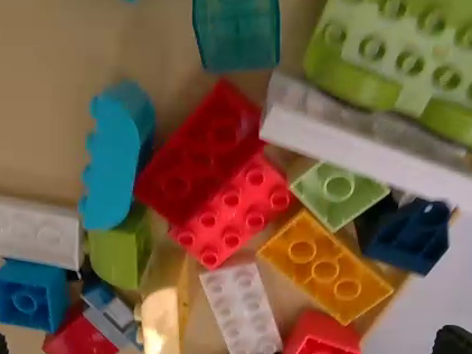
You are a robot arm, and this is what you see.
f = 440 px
To get the green block at [442, 45] more centred, should the arm rotate the camera a bit left?
no
From the wrist camera's view, which side of the green block at [442, 45] faces away from the gripper: left or right?
right
